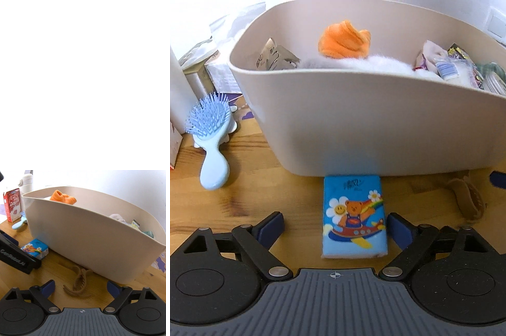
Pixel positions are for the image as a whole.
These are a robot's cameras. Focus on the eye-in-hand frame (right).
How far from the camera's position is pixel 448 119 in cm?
10.1

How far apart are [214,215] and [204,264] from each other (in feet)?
0.43

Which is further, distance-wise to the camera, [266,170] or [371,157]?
[266,170]

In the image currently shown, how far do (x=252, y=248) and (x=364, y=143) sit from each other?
9.0 centimetres

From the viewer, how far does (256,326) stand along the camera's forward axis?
0.03 meters

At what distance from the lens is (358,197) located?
151mm

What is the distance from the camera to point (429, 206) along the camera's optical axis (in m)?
0.17

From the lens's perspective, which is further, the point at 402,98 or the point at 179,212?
the point at 179,212

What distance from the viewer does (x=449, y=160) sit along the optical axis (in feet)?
0.48

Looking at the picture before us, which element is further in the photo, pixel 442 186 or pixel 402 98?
pixel 442 186

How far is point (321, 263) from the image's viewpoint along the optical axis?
146 millimetres

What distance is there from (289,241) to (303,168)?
6.6 centimetres

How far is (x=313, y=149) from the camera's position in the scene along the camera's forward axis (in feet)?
0.42

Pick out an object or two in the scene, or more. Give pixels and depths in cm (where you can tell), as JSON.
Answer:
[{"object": "wooden tabletop", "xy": [207, 212], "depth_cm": 16.5}, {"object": "wall switch plate", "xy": [499, 24]}]

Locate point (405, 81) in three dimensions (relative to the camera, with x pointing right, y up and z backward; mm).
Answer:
(31, 40, -78)

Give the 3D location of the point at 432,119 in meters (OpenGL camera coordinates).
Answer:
(0.057, 0.029, -0.103)

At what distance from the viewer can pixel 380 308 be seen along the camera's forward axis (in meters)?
0.04

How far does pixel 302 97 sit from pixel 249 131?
0.15 meters
